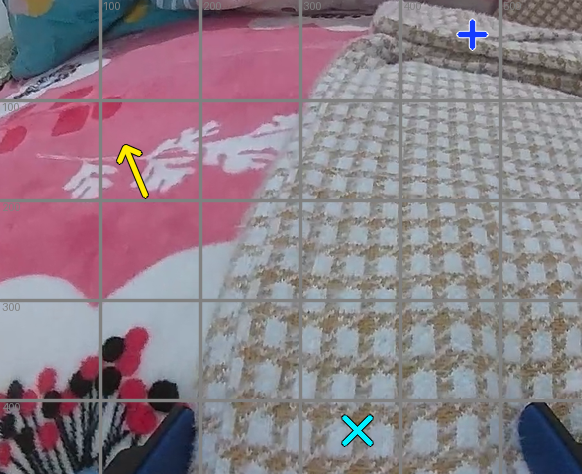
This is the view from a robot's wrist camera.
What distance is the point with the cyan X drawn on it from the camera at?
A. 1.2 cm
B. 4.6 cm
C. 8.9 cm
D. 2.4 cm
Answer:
C
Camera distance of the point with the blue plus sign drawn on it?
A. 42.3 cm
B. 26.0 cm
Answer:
B
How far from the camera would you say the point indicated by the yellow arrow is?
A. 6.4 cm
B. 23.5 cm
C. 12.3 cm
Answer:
B
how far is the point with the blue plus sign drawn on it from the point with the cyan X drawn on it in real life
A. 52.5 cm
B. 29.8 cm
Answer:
B
